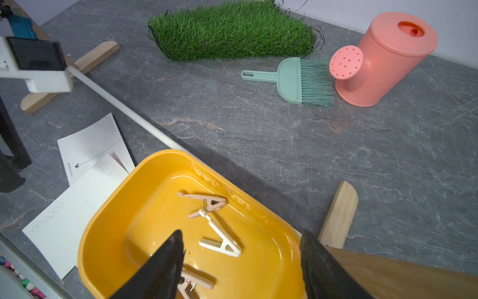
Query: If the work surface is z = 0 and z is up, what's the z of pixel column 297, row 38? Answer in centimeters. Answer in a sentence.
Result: Measured up from the work surface, pixel column 297, row 38 is at 4.4 cm.
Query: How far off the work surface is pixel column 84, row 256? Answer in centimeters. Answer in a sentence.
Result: Measured up from the work surface, pixel column 84, row 256 is at 6.6 cm.
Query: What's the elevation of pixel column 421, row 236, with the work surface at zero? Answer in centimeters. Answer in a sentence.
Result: Measured up from the work surface, pixel column 421, row 236 is at 0.0 cm.
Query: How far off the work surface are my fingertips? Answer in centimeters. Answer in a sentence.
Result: The tool tip's height over the work surface is 17.3 cm.
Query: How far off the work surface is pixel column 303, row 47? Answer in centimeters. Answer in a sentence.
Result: Relative to the work surface, the height of pixel column 303, row 47 is 2.4 cm.
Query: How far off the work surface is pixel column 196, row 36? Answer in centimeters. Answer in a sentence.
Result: Pixel column 196, row 36 is 5.0 cm above the work surface.
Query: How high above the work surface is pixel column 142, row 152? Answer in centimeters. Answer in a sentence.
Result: Pixel column 142, row 152 is 0.0 cm above the work surface.
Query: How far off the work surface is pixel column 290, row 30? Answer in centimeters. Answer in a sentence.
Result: Relative to the work surface, the height of pixel column 290, row 30 is 4.6 cm.
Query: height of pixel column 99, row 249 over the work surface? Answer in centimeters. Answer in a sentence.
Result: Measured up from the work surface, pixel column 99, row 249 is at 4.8 cm.
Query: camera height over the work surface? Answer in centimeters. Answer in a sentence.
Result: The camera is 28.1 cm above the work surface.
